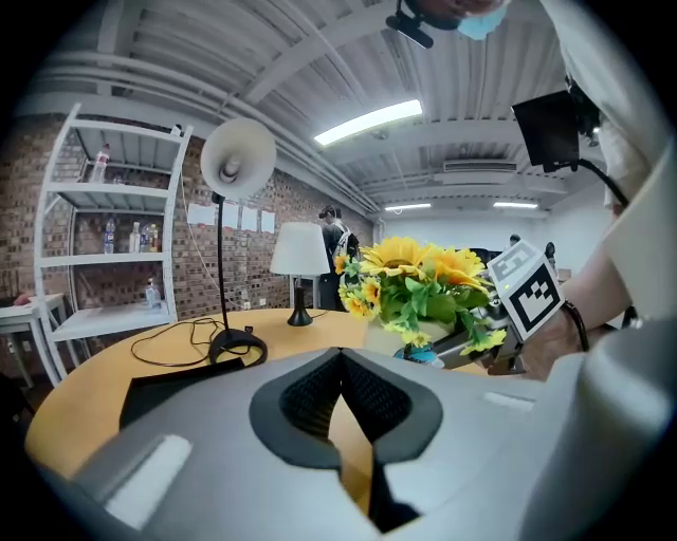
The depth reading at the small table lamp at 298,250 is 19 in.
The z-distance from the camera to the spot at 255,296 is 78 in.
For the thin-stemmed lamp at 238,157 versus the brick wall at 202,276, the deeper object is the brick wall.
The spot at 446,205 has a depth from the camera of 155 in.
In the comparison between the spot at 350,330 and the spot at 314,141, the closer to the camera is the spot at 350,330.
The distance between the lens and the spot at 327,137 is 60 in.
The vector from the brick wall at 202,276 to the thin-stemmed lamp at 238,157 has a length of 67 in.
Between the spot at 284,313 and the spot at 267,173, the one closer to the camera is the spot at 267,173.
